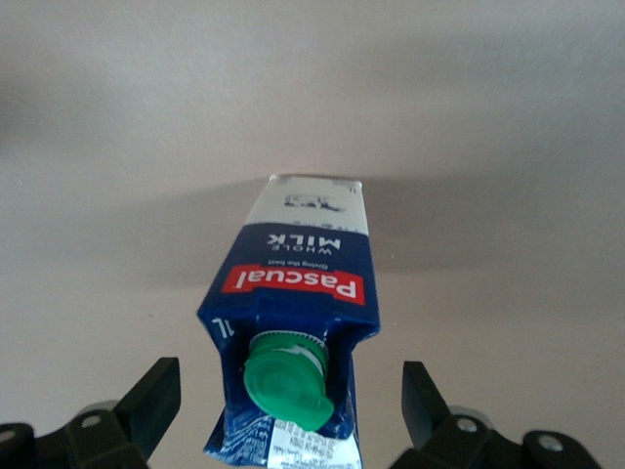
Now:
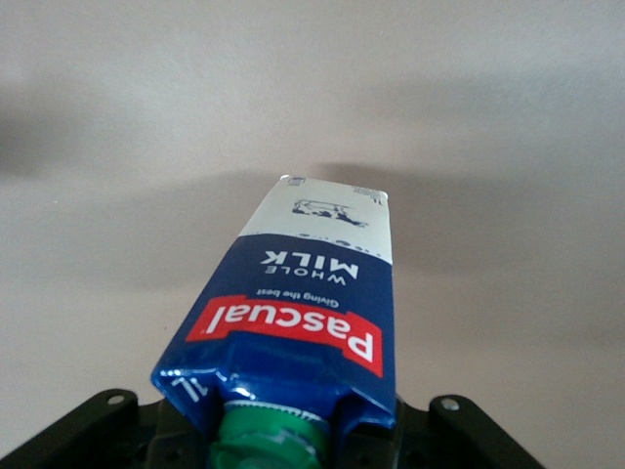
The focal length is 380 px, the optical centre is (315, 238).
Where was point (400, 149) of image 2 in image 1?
[400, 116]
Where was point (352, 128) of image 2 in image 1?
[344, 92]
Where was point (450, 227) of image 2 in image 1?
[456, 204]
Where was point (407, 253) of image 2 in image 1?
[407, 234]
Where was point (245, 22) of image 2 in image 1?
out of view
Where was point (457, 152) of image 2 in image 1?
[465, 120]
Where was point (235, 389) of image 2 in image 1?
moved
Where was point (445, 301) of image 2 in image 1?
[449, 285]
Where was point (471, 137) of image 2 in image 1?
[481, 101]
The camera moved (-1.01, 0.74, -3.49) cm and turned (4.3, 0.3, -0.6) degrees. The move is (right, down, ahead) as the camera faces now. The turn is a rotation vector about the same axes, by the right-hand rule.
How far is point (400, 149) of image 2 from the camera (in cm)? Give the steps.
Same point in image 1: (400, 116)
Lens distortion: small
Without the rotation = (400, 116) rotated by (-4.3, -0.3, 0.6) degrees = (397, 148)
Disparity in x = 397 - 400 = -3 px, too small to triangulate
Depth by eye ≈ 32.1 cm
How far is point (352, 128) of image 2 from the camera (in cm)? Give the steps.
Same point in image 1: (344, 92)
Lens distortion: small
Without the rotation = (344, 92) rotated by (-4.3, -0.3, 0.6) degrees = (343, 124)
Disparity in x = 343 - 352 = -9 px, too small to triangulate
Depth by eye ≈ 31.6 cm
